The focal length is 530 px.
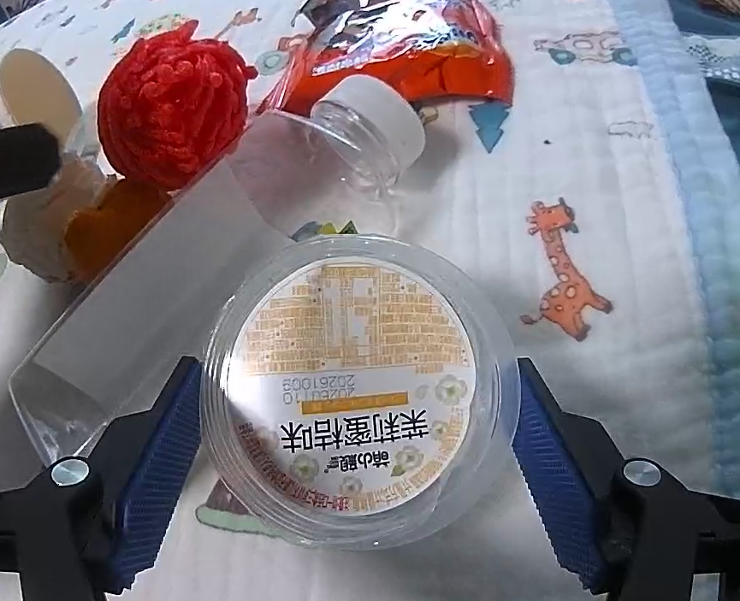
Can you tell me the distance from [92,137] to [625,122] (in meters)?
0.284

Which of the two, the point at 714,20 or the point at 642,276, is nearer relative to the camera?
the point at 642,276

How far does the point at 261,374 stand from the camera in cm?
10.9

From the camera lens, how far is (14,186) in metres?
0.117

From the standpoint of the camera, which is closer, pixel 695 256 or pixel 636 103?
pixel 695 256

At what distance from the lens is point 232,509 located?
5.96 inches

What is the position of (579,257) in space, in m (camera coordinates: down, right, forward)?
(-0.013, 0.069, 0.163)

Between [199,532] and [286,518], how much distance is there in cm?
6.4

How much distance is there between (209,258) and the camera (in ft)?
0.591

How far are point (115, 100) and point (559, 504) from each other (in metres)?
0.167

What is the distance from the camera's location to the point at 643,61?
195mm

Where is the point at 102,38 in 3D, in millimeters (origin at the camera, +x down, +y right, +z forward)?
(-207, -219, 349)

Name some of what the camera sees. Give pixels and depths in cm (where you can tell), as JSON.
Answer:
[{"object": "printed lid", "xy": [358, 389], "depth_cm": 10.8}, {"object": "clear plastic bottle", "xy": [214, 244]}]

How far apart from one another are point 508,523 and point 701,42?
29.65 inches

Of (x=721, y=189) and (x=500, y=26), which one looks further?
(x=500, y=26)

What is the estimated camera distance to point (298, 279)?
0.113m

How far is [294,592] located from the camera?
13.5 cm

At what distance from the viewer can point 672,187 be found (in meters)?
0.164
